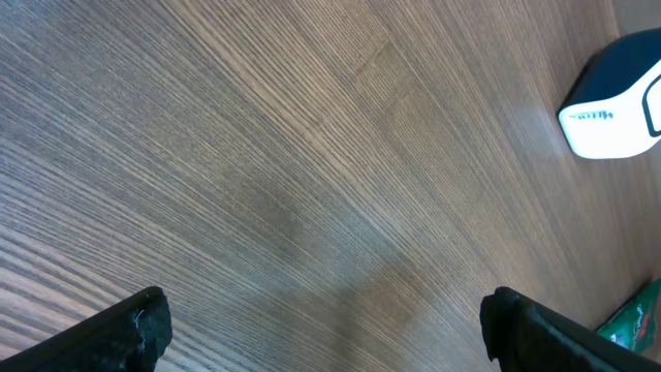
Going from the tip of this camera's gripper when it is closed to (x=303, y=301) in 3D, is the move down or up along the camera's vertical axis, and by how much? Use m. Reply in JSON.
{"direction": "down", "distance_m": 0.045}

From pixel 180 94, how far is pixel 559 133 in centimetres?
38.4

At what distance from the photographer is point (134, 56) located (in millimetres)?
159

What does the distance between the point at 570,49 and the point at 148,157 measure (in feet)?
1.353

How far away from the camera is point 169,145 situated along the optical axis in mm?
173

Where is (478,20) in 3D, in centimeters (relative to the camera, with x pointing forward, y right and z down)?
(27.4, 12.1, -13.8)

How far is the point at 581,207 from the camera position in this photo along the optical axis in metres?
0.424

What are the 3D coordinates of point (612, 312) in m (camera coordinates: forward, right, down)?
(0.545, 0.462, 0.206)

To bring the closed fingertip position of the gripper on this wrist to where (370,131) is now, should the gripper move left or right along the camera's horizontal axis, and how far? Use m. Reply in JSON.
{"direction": "right", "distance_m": 0.028}

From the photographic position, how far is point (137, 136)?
0.165 m

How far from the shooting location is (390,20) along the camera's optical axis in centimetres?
23.0

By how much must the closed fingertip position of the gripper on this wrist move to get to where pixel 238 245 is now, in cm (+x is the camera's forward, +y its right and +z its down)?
(10.6, -5.5, 0.1)

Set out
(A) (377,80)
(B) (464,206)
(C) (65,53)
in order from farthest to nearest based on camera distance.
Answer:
1. (B) (464,206)
2. (A) (377,80)
3. (C) (65,53)

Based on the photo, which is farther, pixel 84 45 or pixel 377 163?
pixel 377 163

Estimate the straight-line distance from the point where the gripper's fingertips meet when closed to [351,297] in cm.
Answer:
16.6

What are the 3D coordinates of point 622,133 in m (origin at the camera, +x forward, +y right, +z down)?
(0.329, 0.289, -0.053)

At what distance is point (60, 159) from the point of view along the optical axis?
15.1 centimetres

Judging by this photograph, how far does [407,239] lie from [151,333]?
216 millimetres

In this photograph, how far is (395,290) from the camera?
0.276 metres

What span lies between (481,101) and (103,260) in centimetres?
29.8

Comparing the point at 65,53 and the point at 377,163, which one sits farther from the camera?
the point at 377,163

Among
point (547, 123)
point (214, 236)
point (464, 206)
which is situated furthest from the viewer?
point (547, 123)

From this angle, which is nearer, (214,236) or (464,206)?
(214,236)

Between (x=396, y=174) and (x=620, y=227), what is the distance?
0.462 meters

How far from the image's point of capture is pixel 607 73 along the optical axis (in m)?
0.331

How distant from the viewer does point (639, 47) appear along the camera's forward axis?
325 mm

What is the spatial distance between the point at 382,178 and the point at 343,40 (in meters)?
0.099
